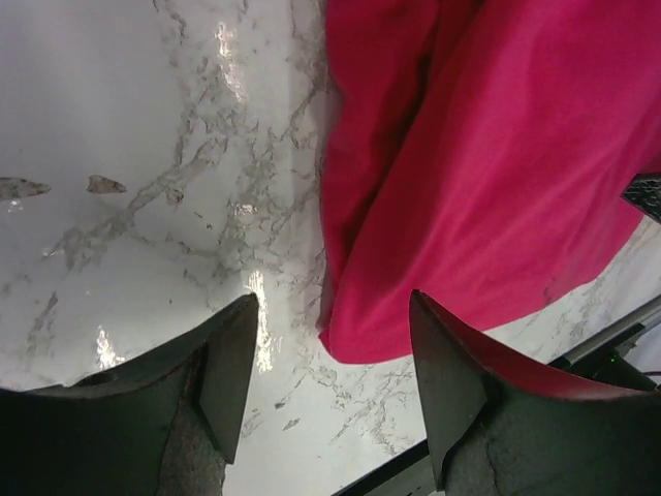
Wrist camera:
From the hand's current position, the red cloth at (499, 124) is to the right.
